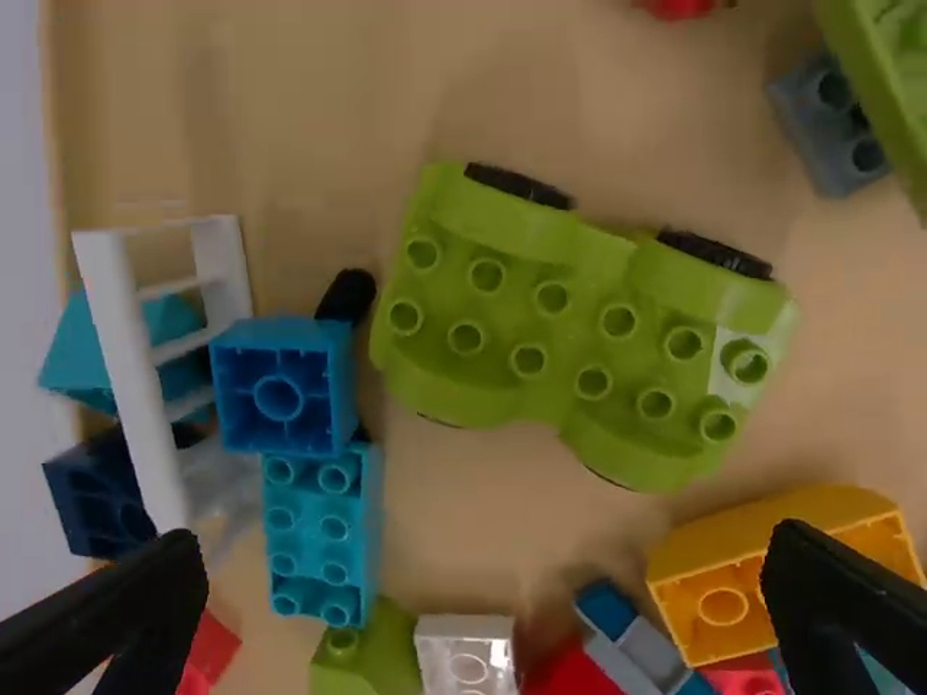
The yellow-orange block near (746, 543) is positioned to the gripper's right.
The axial distance from the jaws to the yellow-orange block near (746, 543) is 5 cm.
